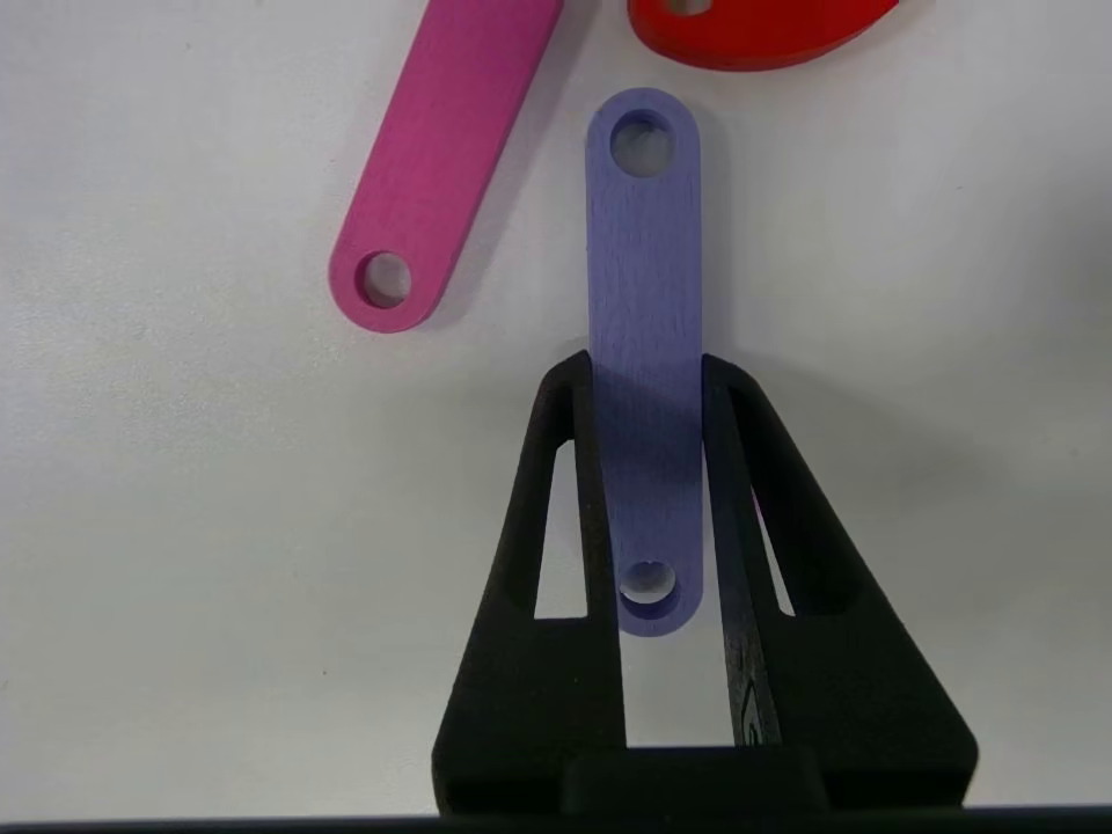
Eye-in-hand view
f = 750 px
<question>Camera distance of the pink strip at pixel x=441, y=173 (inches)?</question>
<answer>4.6 inches</answer>
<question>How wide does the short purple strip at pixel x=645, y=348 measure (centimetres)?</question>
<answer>1.6 centimetres</answer>
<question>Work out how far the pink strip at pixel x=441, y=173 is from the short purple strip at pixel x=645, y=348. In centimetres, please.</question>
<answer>4.2 centimetres</answer>
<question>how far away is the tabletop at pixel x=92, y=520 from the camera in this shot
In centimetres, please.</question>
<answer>13.0 centimetres</answer>
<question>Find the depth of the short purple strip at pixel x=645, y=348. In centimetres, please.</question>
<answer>11.3 centimetres</answer>
